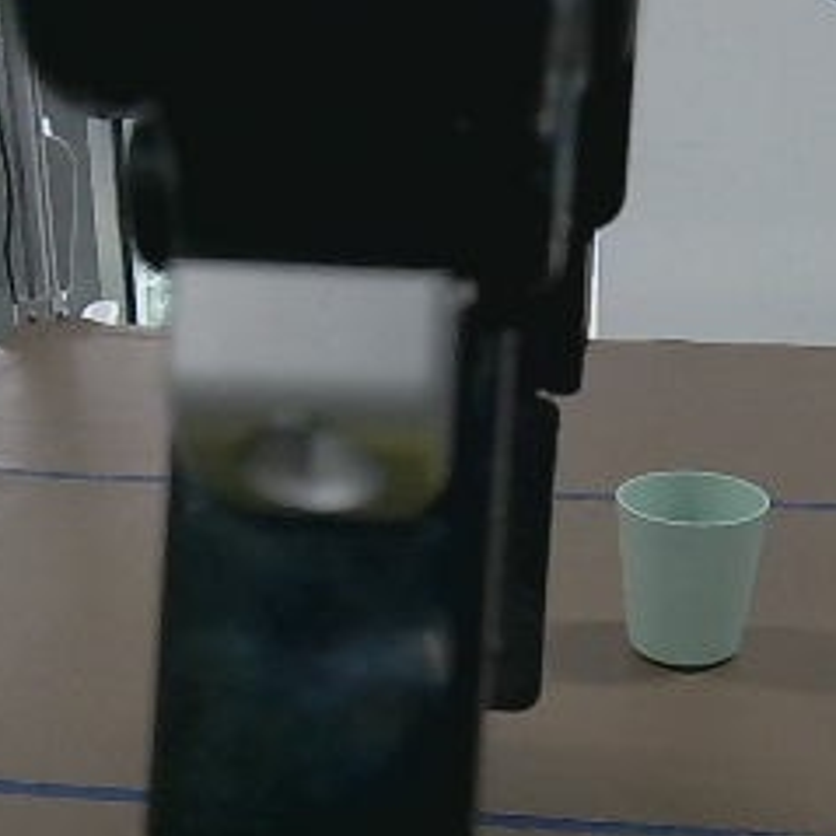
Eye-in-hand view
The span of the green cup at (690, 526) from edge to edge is 6 centimeters.
